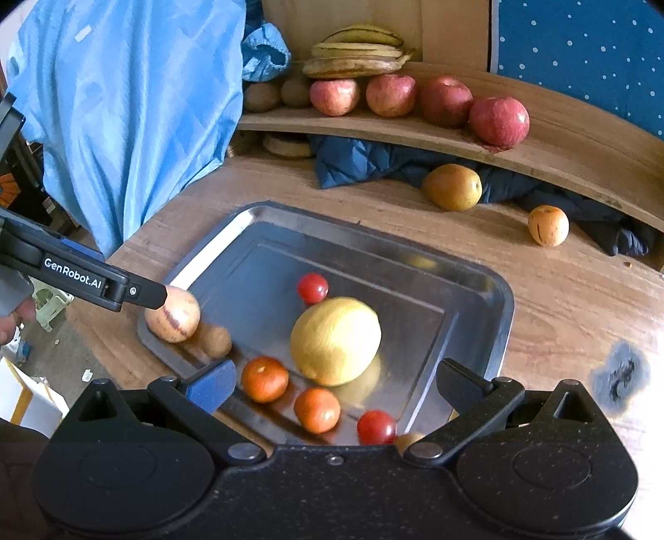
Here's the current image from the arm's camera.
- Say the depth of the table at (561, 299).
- 0.223 m
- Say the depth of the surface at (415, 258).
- 0.266 m
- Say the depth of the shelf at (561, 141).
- 0.287 m
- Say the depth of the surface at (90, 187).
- 0.331 m
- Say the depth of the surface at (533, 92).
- 0.275 m
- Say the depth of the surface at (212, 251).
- 0.311 m
